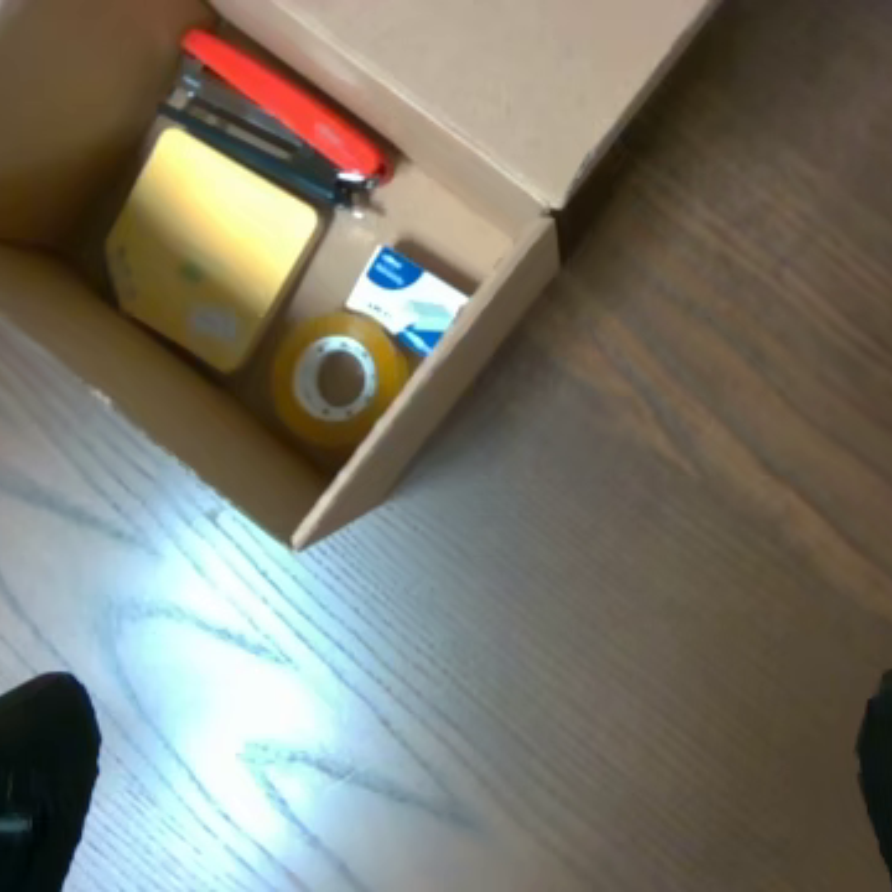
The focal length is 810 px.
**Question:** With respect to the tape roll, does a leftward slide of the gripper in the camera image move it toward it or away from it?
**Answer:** toward it

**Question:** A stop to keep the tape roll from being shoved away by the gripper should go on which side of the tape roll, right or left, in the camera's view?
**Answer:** left

